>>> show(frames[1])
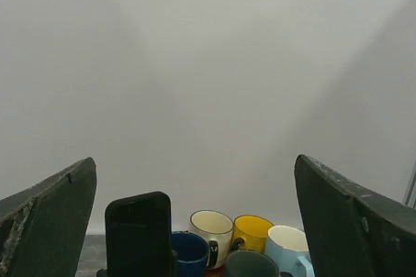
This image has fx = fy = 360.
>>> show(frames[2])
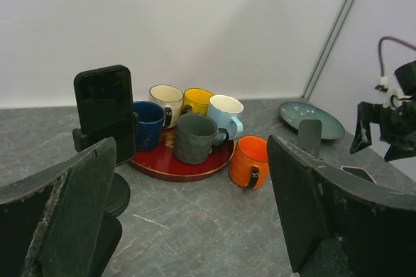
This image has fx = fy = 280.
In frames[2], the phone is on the left.
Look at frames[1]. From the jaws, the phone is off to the left as seen in the photo.
